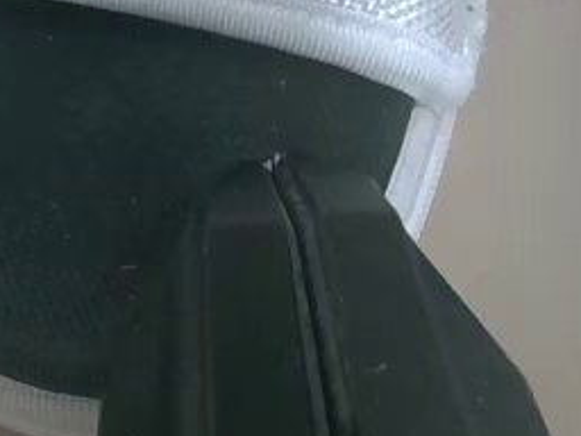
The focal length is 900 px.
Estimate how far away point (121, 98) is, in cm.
9.9
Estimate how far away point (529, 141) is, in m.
0.119
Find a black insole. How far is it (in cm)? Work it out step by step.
Position in the image: (3, 155)
Edges: (19, 379), (112, 12)
Size in pixels = sqrt((112 - 19)**2 + (379 - 12)**2) = 379 px
True size ~ 4.2 cm
Depth = focal length * true size / size in pixels = 900 * 4.2 / 379 = 10.0 cm
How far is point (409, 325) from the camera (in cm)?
6.4
